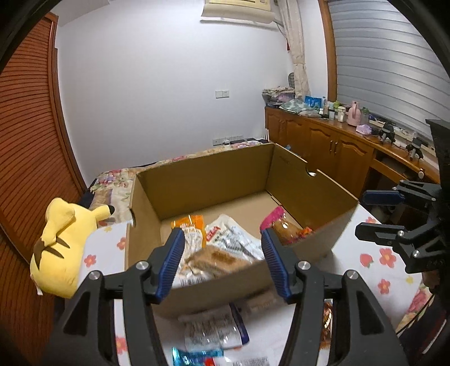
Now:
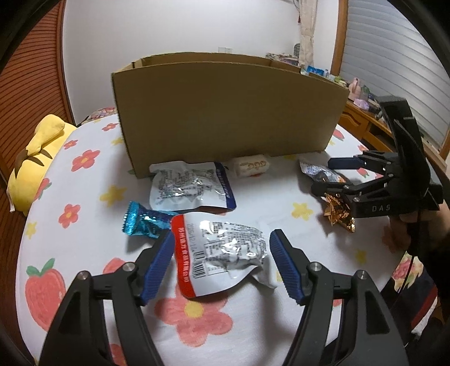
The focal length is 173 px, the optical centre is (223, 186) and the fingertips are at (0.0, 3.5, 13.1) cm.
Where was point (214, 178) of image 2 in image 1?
[230, 321]
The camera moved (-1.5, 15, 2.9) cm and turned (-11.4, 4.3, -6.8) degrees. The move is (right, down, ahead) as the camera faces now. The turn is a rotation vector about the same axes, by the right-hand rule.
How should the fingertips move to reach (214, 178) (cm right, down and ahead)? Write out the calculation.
In image 1: (230, 321)
Lens distortion: too large to triangulate
Depth by eye ≈ 18.4 cm
Right of the camera = (x - centre x) * depth / focal length = (214 - 223) * 18.4 / 173 = -1.0 cm
Down from the camera = (y - centre y) * depth / focal length = (178 - 186) * 18.4 / 173 = -0.9 cm
From the fingertips = (right, down, depth) - fingertips = (-1.0, -0.9, 18.4) - (0.0, 3.5, 13.1) = (-1.0, -4.4, 5.3) cm
Would the fingertips close on that exact spot? no
